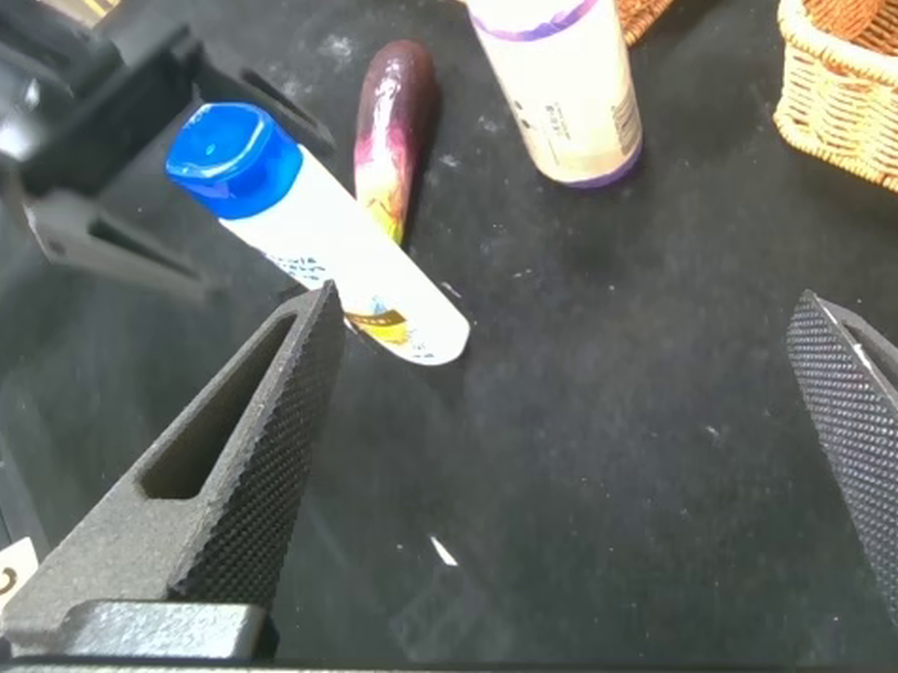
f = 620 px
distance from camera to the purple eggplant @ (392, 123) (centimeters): 37.6
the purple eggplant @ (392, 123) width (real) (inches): 1.8
